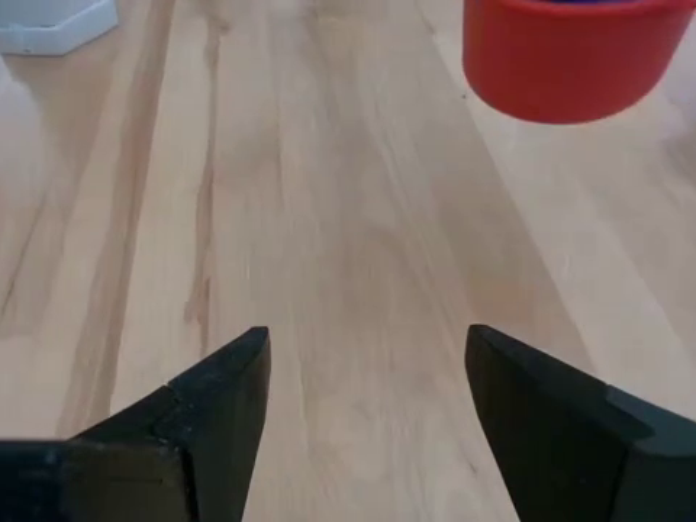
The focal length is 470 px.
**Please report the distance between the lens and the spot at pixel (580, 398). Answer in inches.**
That's 2.8 in.

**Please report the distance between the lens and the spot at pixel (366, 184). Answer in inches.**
That's 12.0 in.

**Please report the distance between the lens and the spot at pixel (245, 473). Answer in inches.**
That's 3.3 in.

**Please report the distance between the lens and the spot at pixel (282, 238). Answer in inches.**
That's 11.0 in.

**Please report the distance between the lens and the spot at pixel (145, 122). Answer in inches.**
That's 13.9 in.

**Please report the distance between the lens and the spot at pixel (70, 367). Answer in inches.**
That's 9.2 in.

